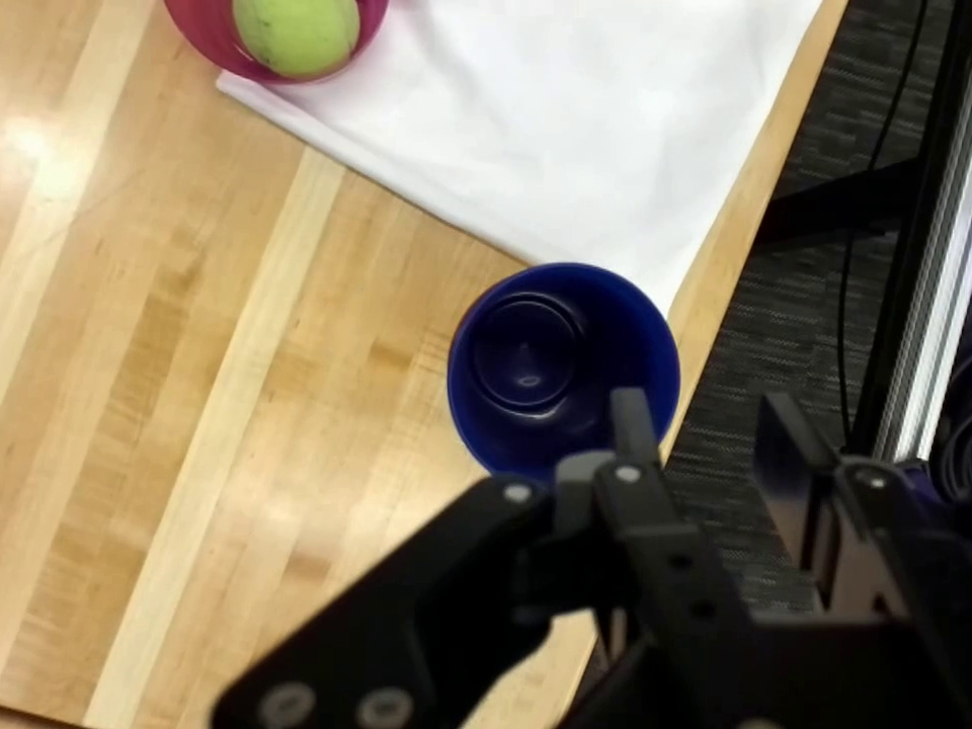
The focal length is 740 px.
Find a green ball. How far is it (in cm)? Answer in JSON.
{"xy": [300, 33], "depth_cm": 38.3}
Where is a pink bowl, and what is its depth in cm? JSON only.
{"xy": [200, 31], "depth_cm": 40.9}
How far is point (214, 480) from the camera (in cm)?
45.8
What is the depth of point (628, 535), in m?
0.102
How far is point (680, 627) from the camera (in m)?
0.083
